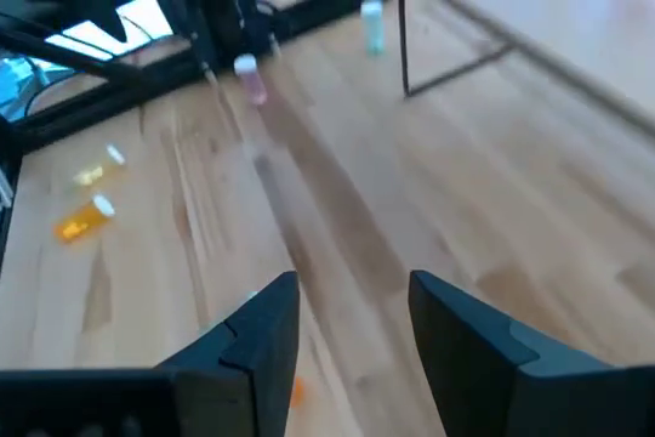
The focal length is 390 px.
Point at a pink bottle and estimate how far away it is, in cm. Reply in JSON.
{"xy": [246, 71], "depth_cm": 48.8}
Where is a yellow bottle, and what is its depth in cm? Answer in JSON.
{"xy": [95, 213], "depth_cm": 45.0}
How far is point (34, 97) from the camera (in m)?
0.636
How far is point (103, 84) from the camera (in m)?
0.601
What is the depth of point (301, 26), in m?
0.607
